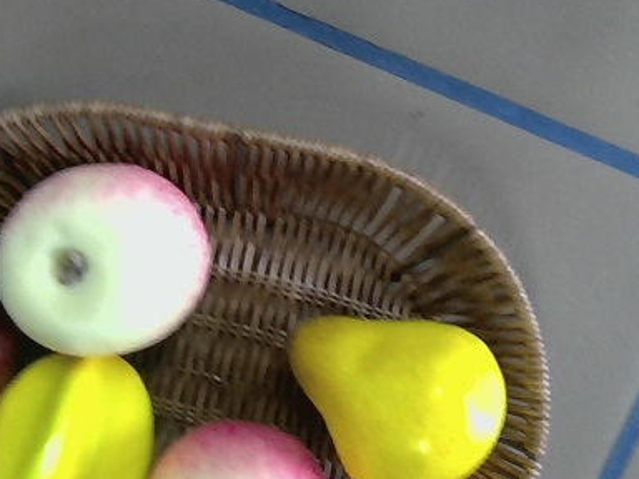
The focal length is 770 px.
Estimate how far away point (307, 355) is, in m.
0.302
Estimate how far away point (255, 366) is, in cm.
34.4
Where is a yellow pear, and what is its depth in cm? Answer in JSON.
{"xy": [410, 393], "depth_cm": 27.7}
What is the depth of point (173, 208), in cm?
28.4
